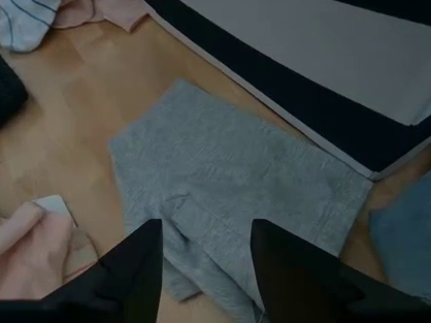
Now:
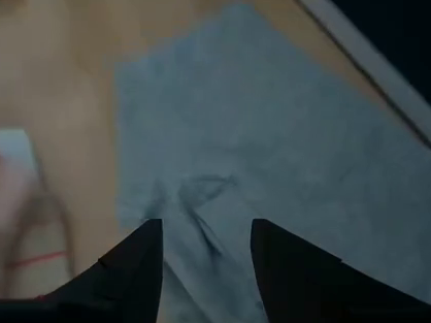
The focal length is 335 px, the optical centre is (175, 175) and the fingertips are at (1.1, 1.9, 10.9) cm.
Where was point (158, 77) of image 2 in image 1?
[136, 141]
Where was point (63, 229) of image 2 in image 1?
[93, 249]
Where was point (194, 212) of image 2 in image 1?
[170, 219]
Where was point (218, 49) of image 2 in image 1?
[171, 113]
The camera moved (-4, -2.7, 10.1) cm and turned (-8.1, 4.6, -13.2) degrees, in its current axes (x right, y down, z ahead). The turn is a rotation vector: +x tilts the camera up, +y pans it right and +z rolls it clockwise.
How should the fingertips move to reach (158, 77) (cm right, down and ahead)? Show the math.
Same point in image 1: (136, 141)
Lens distortion: small
Without the rotation = (136, 141) rotated by (8.1, -4.6, 13.2) degrees = (122, 80)
Shift in x = 122 - 158 = -36 px
Pixels from centre = 122 - 175 = -53 px
Depth = (focal length * move right - pixels from centre * move ahead) / shift = (335 * (-4) - (-53) * 10.1) / (-36) = (-1340 - (-535.3)) / (-36) = -804.7 / (-36) = 22.4 cm
Right of the camera = (x - centre x) * depth / focal length = (158 - 175) * 22.4 / 335 = -1.1 cm
Down from the camera = (y - centre y) * depth / focal length = (77 - 175) * 22.4 / 335 = -6.6 cm
Offset = (right, down, depth) - fingertips = (-1.1, -6.6, 22.4) - (1.1, 1.9, 10.9) = (-2.2, -8.5, 11.5) cm
Would closing now pinch that exact spot? no
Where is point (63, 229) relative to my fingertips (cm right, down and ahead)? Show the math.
Same point in image 1: (93, 249)
Lens distortion: small
Without the rotation = (93, 249) rotated by (8.1, -4.6, 13.2) degrees = (56, 178)
Shift in y = 178 - 229 = -51 px
Pixels from centre = 178 - 175 = 3 px
Depth = (focal length * move down - pixels from centre * move ahead) / shift = (335 * (-2.7) - 3 * 10.1) / (-51) = (-904.5 - 30.3) / (-51) = -934.8 / (-51) = 18.3 cm
Right of the camera = (x - centre x) * depth / focal length = (63 - 175) * 18.3 / 335 = -6.1 cm
Down from the camera = (y - centre y) * depth / focal length = (229 - 175) * 18.3 / 335 = 2.9 cm
Offset = (right, down, depth) - fingertips = (-6.1, 2.9, 18.3) - (1.1, 1.9, 10.9) = (-7.2, 1.0, 7.4) cm
Would closing now pinch that exact spot? no
